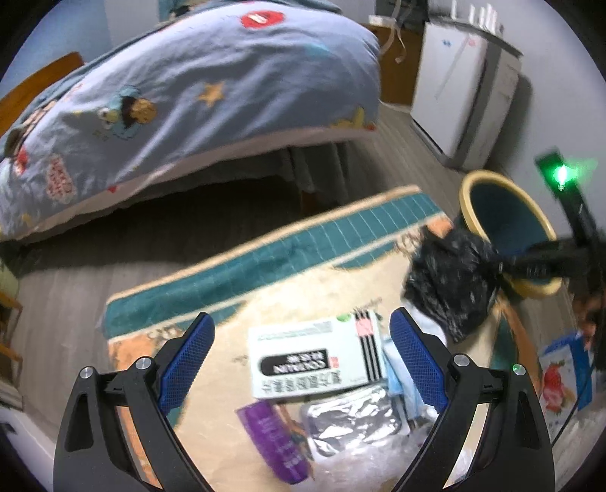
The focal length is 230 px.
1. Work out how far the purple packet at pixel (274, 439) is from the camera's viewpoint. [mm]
approximately 149 mm
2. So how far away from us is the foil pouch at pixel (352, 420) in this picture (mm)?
approximately 170 mm
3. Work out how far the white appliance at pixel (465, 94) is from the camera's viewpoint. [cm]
approximately 51.1 cm
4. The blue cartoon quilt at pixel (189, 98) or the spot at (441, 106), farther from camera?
the spot at (441, 106)
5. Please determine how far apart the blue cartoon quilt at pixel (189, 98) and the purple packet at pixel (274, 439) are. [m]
approximately 0.480 m
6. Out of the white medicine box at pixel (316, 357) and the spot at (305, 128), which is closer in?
the white medicine box at pixel (316, 357)
